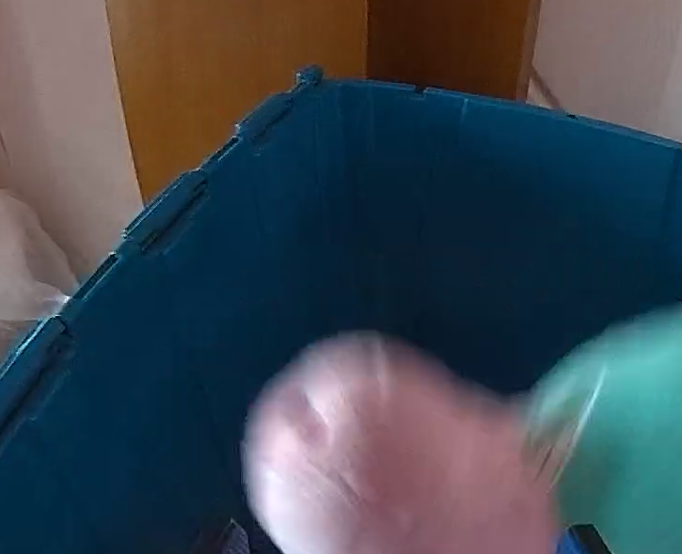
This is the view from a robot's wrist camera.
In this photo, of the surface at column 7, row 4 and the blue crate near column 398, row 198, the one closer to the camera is the blue crate near column 398, row 198.
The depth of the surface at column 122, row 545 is 24.9 cm.
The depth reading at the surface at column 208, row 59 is 54.2 cm.
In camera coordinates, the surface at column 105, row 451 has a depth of 24.0 cm.
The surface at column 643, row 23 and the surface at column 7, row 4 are 98.6 cm apart.
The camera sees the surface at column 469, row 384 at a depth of 57.2 cm.
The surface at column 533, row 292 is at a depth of 49.2 cm.
